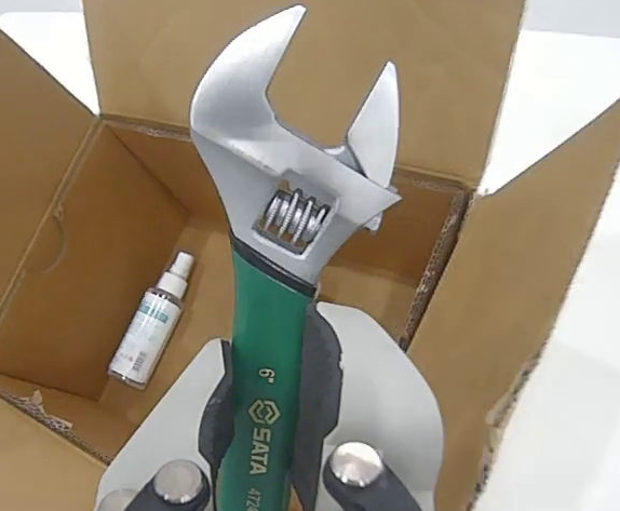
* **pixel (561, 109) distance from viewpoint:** 49.1 cm
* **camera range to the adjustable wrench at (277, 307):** 11.6 cm
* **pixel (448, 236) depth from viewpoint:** 30.0 cm
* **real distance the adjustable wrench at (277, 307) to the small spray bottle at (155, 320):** 39.4 cm
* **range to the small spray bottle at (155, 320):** 48.1 cm
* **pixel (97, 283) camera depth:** 46.1 cm
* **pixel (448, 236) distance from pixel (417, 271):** 14.6 cm
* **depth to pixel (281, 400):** 11.9 cm
